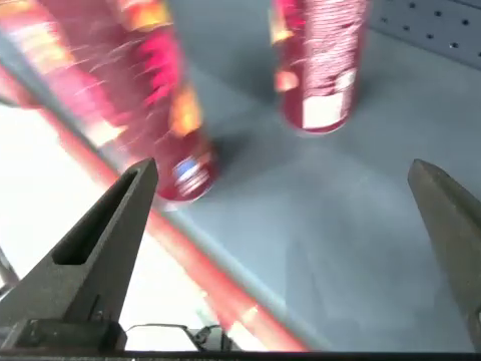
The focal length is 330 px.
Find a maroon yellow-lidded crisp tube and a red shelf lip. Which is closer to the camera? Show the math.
Maroon yellow-lidded crisp tube: at (316, 25), depth: about 19.7 cm
Red shelf lip: at (235, 309), depth: about 21.9 cm
Compare the depths: 19.7 < 21.9
Closer: maroon yellow-lidded crisp tube
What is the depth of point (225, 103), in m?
0.320
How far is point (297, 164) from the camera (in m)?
0.271
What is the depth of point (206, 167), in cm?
24.9
